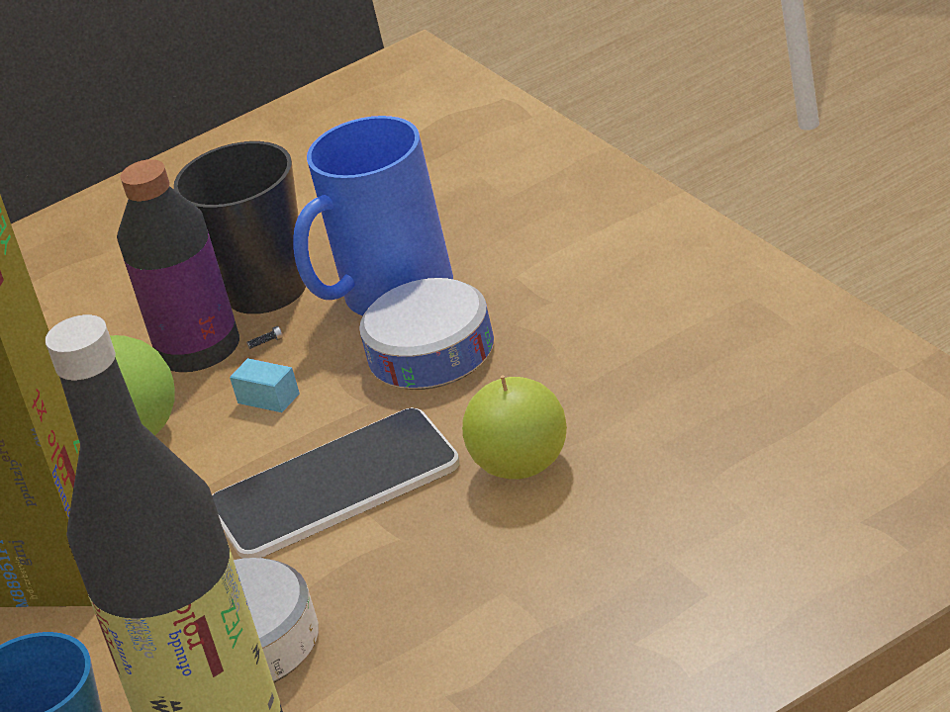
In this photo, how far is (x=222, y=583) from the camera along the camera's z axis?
4.213 ft

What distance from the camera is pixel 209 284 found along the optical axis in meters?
1.685

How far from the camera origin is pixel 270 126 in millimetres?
1967

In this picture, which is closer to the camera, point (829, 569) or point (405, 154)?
point (829, 569)

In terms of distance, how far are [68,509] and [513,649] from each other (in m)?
0.279

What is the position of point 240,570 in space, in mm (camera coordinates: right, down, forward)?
(-137, 125, 1470)

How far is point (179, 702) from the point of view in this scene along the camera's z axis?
1.302 metres

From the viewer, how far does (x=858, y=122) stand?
335.6 cm

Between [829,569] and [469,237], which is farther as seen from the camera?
[469,237]

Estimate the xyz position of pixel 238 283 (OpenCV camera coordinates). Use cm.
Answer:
(-16.3, -5.0, 173.5)

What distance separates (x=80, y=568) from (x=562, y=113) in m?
2.322

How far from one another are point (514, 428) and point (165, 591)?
12.35 inches

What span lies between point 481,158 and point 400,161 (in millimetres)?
216

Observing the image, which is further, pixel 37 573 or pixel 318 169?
pixel 318 169

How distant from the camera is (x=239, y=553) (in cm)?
153.1

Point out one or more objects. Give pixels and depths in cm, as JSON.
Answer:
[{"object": "block", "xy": [264, 385], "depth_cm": 164.2}, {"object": "can", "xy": [427, 333], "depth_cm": 163.0}]

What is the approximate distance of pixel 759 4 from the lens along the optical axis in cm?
367.0

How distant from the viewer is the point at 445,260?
1.724 m
